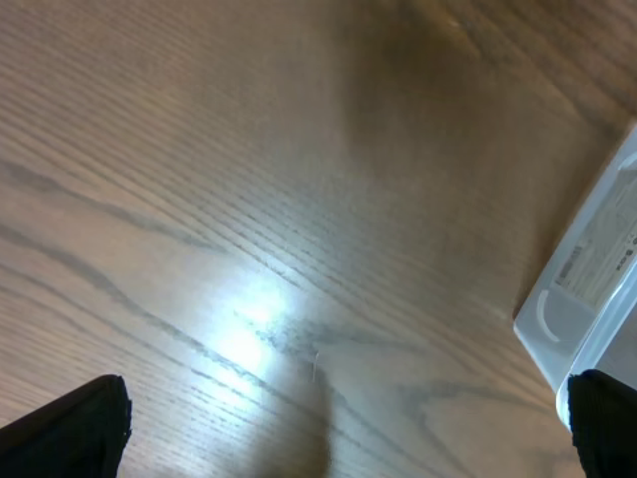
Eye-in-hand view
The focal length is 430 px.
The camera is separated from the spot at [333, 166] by 10.8 in.
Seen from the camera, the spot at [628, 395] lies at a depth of 2.8 in.
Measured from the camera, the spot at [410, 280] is 11.1 in away.
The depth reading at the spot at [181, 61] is 10.6 in.
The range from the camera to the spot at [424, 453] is 12.0 in.
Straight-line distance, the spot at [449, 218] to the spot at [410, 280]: 1.9 in.
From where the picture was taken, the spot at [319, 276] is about 11.3 in away.
